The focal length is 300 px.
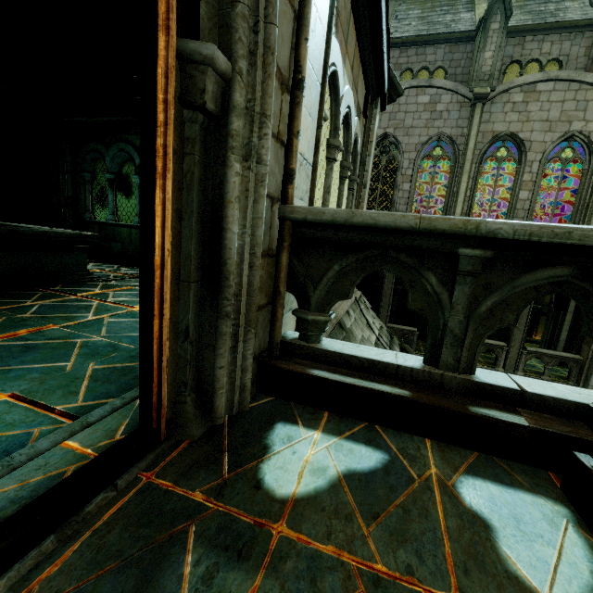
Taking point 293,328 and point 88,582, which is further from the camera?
point 293,328

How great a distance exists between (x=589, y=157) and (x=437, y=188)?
15.4m

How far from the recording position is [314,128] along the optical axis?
2279mm

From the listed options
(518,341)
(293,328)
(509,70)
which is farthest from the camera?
(509,70)

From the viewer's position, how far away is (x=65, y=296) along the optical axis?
15.0ft

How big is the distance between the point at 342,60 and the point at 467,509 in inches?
164

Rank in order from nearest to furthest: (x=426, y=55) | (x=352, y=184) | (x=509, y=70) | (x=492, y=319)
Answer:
(x=492, y=319) → (x=352, y=184) → (x=426, y=55) → (x=509, y=70)

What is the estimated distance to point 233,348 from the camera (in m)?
1.70

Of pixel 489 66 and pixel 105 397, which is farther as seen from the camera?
pixel 489 66

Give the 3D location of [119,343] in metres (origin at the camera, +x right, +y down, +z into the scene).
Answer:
(-1.82, 0.48, 3.04)

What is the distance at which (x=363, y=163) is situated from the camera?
584 cm

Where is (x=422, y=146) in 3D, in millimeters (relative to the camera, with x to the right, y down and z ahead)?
(7045, -8335, 16516)

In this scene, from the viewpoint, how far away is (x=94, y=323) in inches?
142

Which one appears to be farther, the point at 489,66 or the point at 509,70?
the point at 509,70

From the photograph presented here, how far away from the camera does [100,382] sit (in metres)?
2.22

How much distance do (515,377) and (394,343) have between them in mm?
5489

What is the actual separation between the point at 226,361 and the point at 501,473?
1.54 meters

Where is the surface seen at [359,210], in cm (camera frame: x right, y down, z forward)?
(39, -53, 182)

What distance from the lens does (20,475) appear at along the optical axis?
122 cm

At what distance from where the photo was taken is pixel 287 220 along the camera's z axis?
1978mm

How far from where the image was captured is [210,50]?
121 centimetres

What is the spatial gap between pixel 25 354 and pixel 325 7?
12.0 ft

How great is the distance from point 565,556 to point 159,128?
2.28 m
